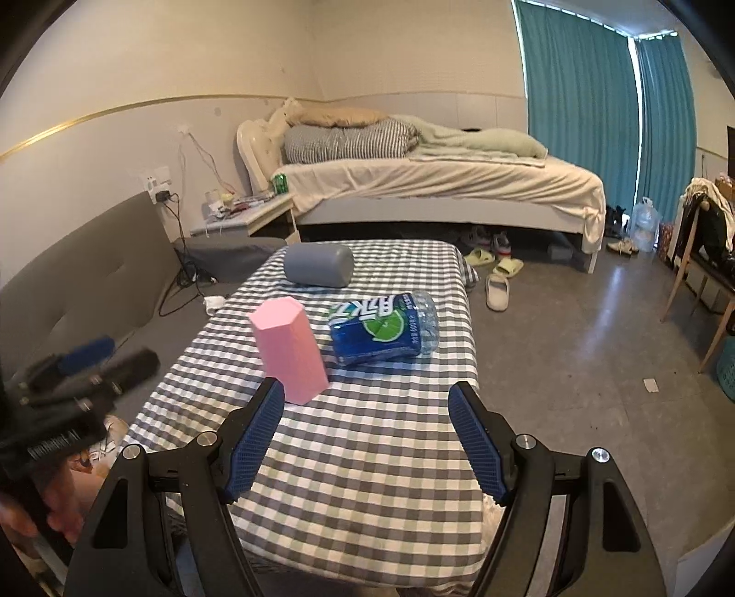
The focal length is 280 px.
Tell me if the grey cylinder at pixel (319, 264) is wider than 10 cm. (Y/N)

N.

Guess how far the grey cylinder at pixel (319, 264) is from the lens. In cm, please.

The camera is 43.3 cm from the grey cylinder at pixel (319, 264).

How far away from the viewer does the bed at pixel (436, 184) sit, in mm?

It's roughly 1353 mm from the lens.

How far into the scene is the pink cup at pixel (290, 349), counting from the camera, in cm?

That's 24.5 cm.

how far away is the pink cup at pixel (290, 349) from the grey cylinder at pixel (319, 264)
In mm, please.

215 mm or so.

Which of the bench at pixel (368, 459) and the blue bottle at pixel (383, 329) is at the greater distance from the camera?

The blue bottle is further.

